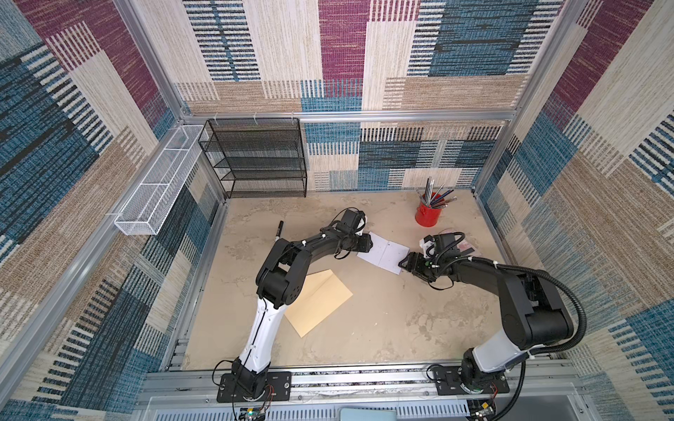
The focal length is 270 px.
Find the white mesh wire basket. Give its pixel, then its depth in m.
(146, 210), 0.716 m
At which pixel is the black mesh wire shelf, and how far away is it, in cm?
(249, 155), 110.9 cm
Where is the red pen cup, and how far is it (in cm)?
(426, 215), 106.6 cm
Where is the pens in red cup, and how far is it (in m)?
(434, 198), 1.069 m
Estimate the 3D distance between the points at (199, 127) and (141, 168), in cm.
23.7
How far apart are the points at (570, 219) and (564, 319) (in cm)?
43.3
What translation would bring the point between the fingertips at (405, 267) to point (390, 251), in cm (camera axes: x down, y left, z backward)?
-5.0, 3.8, -7.3
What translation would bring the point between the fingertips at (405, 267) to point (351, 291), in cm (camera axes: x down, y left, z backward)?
7.5, 19.6, 3.9
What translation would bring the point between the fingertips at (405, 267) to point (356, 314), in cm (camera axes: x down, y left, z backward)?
13.9, 18.2, 8.0
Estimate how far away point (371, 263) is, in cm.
99.5
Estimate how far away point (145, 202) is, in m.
0.734
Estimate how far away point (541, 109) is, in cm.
86.5
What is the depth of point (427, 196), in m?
1.070
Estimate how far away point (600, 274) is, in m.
0.678
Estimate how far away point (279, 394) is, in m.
0.734
